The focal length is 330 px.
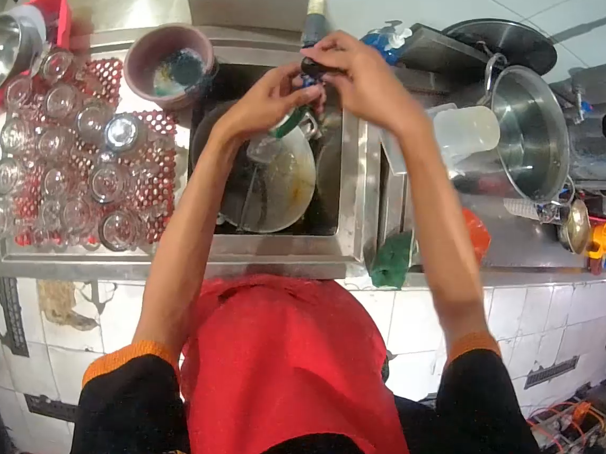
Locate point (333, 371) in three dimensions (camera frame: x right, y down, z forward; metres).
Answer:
(0.035, 0.163, 0.345)

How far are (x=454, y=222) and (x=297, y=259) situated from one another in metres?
0.435

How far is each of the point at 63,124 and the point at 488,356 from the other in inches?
30.92

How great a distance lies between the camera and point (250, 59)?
2.304 ft

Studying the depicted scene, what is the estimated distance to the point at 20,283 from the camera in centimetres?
126.4

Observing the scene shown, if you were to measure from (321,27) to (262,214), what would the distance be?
628 mm

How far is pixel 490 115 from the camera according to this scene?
50.0 centimetres

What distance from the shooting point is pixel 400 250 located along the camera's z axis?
0.722 meters

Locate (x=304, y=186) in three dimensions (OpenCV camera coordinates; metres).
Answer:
(0.005, -0.118, 0.954)

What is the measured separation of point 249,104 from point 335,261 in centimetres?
47.3

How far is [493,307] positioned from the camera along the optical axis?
1.995m

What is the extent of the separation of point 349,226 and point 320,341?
1.359 ft

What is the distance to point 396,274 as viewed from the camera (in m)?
0.725

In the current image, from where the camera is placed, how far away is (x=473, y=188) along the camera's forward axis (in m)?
0.794

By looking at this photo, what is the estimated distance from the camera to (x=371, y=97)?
0.332 m

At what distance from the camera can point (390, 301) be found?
5.729 ft

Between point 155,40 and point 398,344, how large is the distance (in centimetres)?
185.3

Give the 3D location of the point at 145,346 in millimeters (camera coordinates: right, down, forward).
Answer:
(-167, 125, 301)
